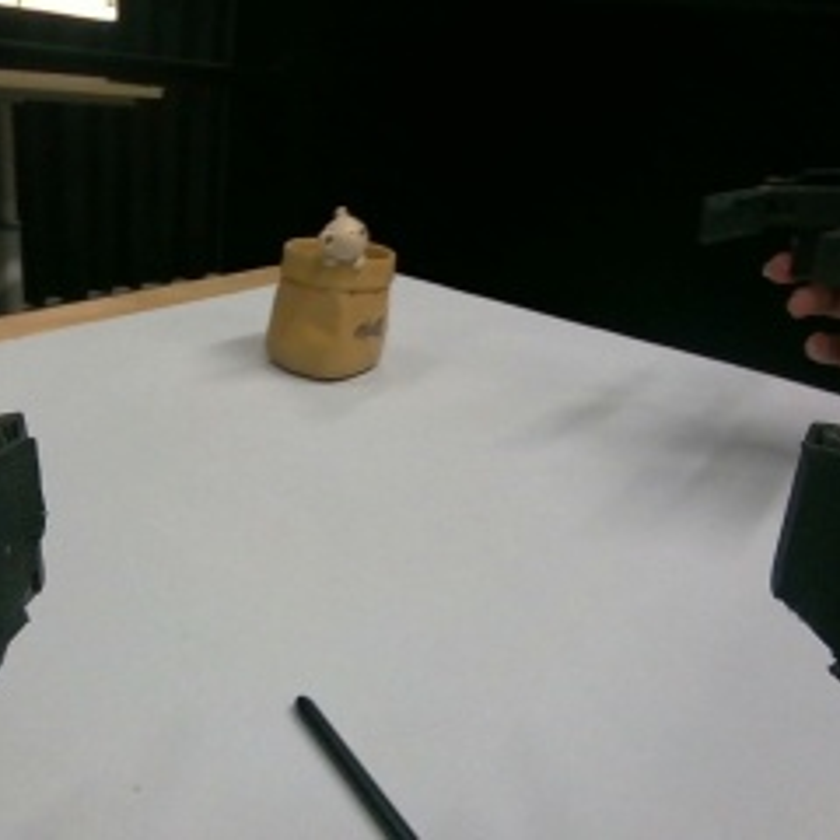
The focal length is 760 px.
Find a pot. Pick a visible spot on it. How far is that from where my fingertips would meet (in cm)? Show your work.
Where the fingertips would meet: at (401, 470), depth ≈ 11.4 cm
Pot: at (334, 316), depth ≈ 47.6 cm
Ahead = object depth − fingertip depth = 47.6 − 11.4 = 36.2 cm
Right of the fingertips ≈ -1.1 cm
Down from the fingertips ≈ -7.2 cm
Total distance = √(ahead² + right² + down²) = √(36.2² + (-1.1)² + (-7.2)²) = 36.9 cm
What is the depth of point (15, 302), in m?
1.922
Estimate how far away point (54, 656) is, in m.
0.244
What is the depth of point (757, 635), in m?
0.297
